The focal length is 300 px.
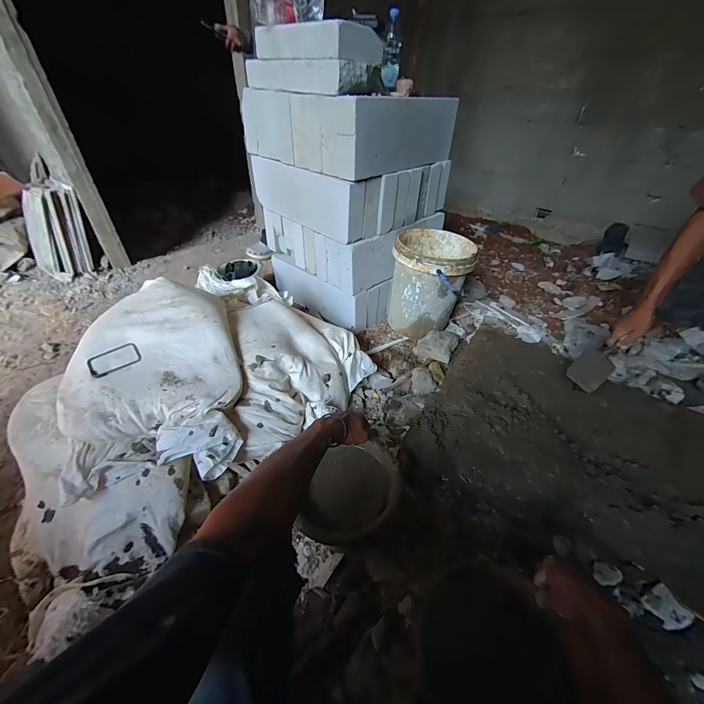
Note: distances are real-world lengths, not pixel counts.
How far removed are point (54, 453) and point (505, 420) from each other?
111.6 centimetres

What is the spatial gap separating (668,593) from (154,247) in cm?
250.1

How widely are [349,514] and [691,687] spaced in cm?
66.9

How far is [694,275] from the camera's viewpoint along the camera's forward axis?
86.0 centimetres

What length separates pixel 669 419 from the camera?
33.53 inches

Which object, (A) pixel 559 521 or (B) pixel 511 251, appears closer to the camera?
(A) pixel 559 521

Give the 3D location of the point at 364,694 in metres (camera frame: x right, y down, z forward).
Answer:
(0.021, 0.573, 0.497)

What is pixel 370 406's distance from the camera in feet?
3.304

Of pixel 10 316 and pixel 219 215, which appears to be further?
pixel 219 215

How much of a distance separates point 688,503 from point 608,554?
0.218 metres

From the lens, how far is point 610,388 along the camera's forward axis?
0.978 m

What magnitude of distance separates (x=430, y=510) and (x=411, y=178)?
110.0 cm

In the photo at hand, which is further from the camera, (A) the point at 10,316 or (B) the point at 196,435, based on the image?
(A) the point at 10,316

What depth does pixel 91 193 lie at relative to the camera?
142.7 cm

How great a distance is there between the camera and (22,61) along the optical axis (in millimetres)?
1085

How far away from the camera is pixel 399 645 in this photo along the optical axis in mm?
559

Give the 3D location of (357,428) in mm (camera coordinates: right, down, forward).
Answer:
(11, 141, 544)

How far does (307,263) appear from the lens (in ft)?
4.239

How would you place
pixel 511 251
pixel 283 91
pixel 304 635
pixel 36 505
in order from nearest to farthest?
pixel 304 635 < pixel 36 505 < pixel 283 91 < pixel 511 251

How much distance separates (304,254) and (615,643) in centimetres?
130.8

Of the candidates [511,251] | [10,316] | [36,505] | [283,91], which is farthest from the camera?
[511,251]

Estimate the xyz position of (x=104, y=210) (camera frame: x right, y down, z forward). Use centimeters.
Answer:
(-125.3, -71.8, 150.4)

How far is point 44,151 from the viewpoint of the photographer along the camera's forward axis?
1382 mm
